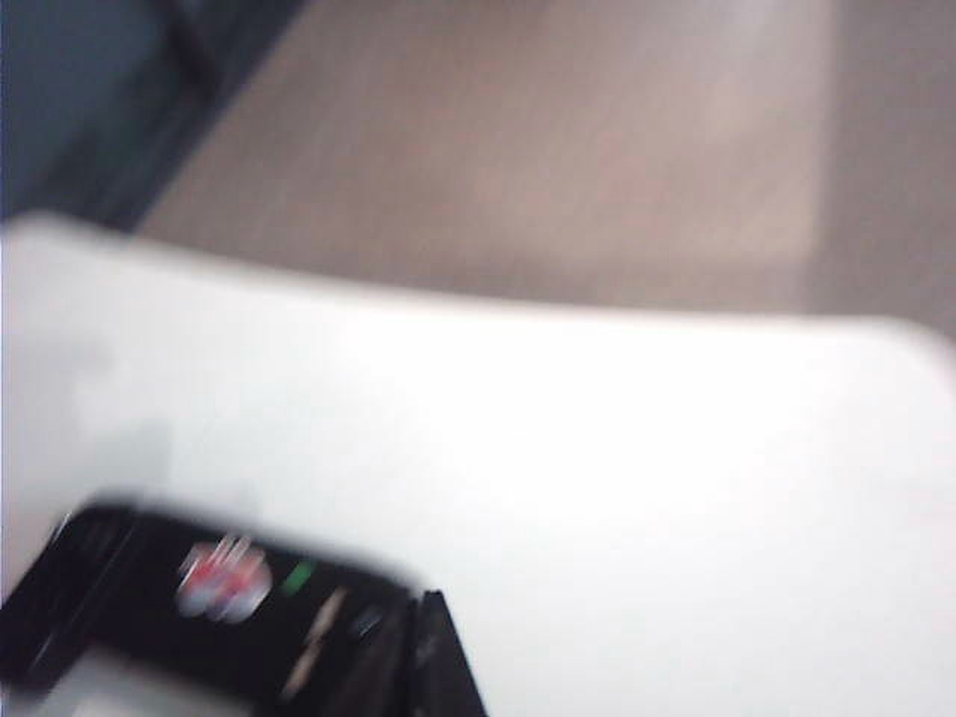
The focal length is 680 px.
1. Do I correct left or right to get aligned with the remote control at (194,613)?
left
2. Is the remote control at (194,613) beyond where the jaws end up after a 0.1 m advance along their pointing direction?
Yes
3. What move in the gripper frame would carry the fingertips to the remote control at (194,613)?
Left: 0.139 m, down: 0.205 m, forward: 0.158 m
